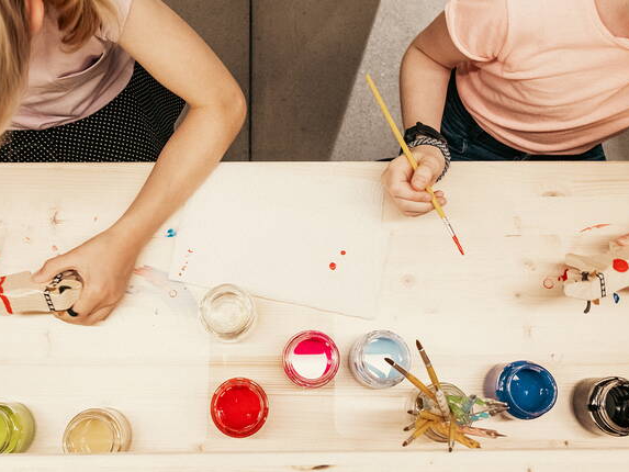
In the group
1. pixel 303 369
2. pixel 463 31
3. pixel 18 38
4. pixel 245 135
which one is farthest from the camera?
pixel 245 135

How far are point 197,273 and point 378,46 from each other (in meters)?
1.04

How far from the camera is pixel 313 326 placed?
0.65m

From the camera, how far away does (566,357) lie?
67 centimetres

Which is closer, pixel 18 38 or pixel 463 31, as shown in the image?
pixel 18 38

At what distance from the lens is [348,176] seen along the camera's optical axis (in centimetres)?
72

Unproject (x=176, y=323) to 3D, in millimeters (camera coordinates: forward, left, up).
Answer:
(639, 174, -110)

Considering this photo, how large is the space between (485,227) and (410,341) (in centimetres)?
18

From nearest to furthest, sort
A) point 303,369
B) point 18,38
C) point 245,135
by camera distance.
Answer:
point 18,38 < point 303,369 < point 245,135

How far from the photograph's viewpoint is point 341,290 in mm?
669

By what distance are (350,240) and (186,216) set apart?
0.73ft

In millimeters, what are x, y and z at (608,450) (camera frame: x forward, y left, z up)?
(376, -203, -149)

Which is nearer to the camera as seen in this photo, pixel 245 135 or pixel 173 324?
pixel 173 324

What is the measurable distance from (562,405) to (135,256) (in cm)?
56

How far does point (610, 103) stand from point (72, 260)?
79cm

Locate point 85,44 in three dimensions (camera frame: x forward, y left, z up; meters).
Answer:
(0.70, 0.32, 0.27)

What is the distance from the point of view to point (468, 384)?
645 millimetres

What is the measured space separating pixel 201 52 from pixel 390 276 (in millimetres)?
400

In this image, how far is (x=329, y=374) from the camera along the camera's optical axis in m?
0.61

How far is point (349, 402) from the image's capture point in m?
0.63

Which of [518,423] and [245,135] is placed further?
[245,135]

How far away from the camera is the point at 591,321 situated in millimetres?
677

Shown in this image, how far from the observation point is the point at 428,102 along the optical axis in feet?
2.80
